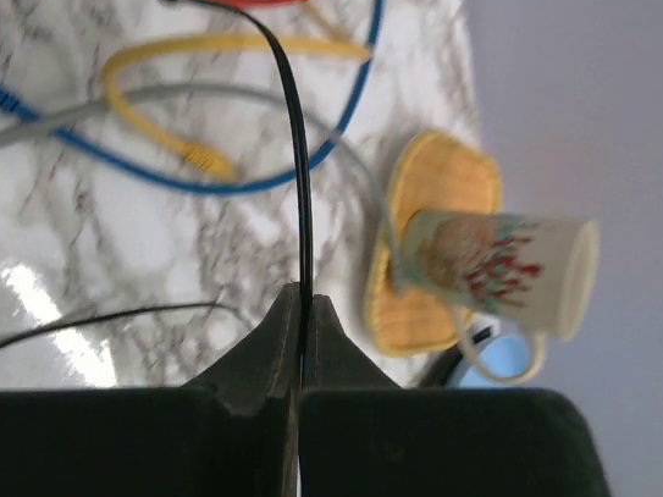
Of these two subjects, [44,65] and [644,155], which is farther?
[644,155]

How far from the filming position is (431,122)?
0.429 meters

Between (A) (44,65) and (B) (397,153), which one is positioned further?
(B) (397,153)

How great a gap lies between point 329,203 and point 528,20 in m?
0.244

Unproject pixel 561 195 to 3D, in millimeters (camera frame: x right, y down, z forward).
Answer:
(232, -53, 480)

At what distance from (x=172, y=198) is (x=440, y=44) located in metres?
0.282

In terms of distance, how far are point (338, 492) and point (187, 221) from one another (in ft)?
0.840

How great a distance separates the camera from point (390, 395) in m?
0.034

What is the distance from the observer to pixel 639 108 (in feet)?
1.274

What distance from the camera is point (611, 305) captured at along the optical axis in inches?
20.11

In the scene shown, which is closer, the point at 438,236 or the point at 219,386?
the point at 219,386

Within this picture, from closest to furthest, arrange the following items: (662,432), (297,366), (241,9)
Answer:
(297,366), (241,9), (662,432)

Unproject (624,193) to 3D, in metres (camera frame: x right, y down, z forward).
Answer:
(0.270, -0.051, 0.435)

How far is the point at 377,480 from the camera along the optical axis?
31mm

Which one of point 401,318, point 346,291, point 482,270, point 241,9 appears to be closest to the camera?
point 241,9

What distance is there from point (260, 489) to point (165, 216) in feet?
0.725

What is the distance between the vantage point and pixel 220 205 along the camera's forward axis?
0.934ft

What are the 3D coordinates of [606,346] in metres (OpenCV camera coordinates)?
(0.316, 0.112, 0.545)

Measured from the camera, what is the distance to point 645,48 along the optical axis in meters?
0.363

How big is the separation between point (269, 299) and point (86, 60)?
0.178m

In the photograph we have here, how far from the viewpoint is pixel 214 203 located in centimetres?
28.2

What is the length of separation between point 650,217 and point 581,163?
7.8cm

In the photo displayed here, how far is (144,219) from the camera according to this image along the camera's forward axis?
253 millimetres
